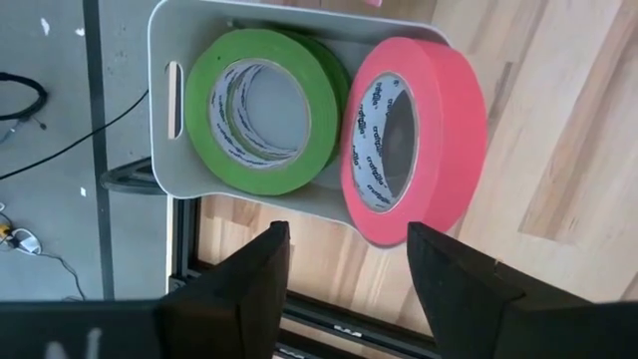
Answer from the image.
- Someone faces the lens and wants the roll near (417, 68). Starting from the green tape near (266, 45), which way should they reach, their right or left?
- Left
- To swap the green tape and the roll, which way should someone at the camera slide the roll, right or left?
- Left
